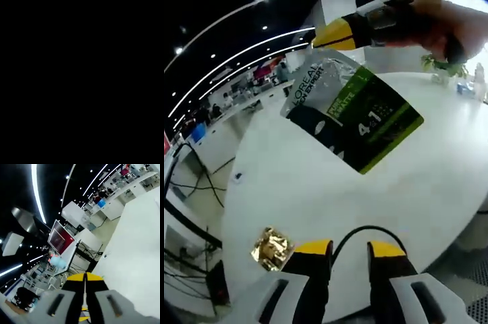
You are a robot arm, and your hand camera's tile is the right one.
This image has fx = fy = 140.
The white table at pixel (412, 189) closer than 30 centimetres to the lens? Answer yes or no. Yes
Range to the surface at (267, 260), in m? 0.157
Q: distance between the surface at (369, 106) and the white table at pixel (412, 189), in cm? 13.2
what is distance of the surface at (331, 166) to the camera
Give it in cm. 26.4
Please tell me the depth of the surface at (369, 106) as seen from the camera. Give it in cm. 15.3
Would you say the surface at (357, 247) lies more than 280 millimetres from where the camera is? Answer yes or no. No
